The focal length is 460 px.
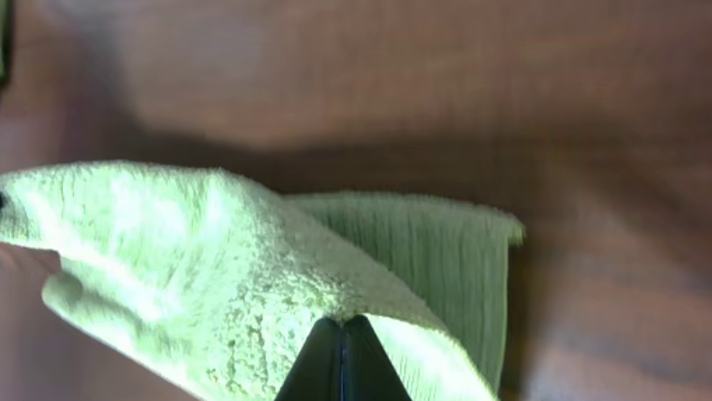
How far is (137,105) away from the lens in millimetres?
298

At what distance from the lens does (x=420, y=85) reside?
7.10 inches

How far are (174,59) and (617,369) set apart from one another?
0.899 ft

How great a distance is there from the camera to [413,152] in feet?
0.593

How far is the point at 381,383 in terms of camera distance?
0.066 m

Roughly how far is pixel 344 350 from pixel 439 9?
0.146 metres

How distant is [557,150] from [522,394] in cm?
8.1

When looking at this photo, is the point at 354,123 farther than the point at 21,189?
No

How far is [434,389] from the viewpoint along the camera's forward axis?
16.3 centimetres

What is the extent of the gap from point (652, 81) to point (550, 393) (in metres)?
0.101

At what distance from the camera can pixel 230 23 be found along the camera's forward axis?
0.249 metres

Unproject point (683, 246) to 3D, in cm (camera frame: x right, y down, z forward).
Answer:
(9.2, 1.3, 13.2)

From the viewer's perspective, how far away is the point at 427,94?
17.9 centimetres

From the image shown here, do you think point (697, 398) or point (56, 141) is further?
point (56, 141)

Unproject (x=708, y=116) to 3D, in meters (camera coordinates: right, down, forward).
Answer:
(0.099, -0.024, 0.130)

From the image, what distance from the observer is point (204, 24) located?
0.262 m

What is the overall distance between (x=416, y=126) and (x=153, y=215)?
14.1 centimetres

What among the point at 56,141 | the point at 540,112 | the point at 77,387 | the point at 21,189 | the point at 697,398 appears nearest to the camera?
the point at 697,398

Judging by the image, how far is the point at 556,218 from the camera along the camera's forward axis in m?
0.150

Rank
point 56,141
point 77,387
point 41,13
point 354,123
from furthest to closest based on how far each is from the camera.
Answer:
1. point 41,13
2. point 56,141
3. point 77,387
4. point 354,123

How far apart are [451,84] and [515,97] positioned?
25 mm

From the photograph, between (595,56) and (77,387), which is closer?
(595,56)

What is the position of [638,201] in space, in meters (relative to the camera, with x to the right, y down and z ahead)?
(0.084, 0.000, 0.138)
